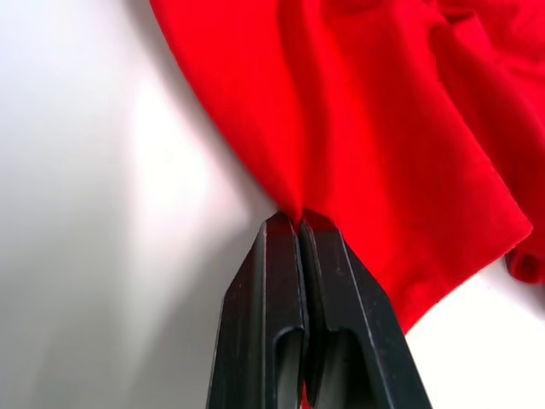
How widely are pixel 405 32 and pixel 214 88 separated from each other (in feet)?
0.26

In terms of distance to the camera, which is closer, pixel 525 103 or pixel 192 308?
pixel 192 308

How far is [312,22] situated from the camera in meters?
0.11

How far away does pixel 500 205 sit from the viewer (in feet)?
0.34

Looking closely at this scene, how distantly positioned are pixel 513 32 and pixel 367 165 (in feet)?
0.39

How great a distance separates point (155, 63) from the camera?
0.10 metres

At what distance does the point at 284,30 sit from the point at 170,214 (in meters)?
0.07

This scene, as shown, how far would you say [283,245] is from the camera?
72mm

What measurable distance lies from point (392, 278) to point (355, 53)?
0.265ft

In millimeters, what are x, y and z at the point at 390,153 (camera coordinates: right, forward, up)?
(41, 113, 17)

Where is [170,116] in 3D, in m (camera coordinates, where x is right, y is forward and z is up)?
(-0.028, 0.094, 0.025)

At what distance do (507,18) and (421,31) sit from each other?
6.1cm

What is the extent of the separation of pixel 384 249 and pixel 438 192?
1.06 inches

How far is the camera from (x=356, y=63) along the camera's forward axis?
0.12 m

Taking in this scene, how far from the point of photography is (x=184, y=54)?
9.1cm

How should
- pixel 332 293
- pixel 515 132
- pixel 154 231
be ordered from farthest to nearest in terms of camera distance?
1. pixel 515 132
2. pixel 154 231
3. pixel 332 293

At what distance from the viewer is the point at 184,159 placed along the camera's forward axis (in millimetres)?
93

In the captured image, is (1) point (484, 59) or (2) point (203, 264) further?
(1) point (484, 59)

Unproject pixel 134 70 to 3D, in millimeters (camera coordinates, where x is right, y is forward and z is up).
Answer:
(-38, 93, 37)

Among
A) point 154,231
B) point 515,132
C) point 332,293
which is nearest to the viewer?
point 332,293

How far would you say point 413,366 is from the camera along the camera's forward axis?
0.178 feet

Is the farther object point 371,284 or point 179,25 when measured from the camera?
point 179,25

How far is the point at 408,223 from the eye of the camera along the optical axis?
107mm
